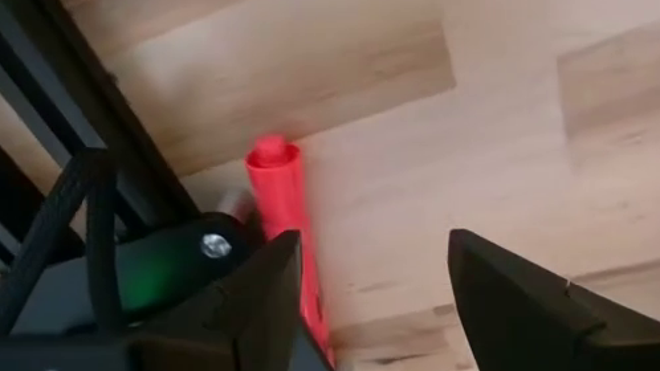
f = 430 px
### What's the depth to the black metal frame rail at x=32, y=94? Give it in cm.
It's about 12.3 centimeters away.

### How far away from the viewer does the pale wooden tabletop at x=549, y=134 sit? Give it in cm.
Its depth is about 13.7 centimeters.

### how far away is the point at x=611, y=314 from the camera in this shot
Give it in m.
0.062 meters.

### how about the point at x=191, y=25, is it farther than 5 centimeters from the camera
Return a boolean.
true

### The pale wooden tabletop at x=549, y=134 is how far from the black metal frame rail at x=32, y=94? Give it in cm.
About 15.8 centimeters apart.

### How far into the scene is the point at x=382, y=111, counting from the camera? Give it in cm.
Somewhere near 13.7 centimeters.

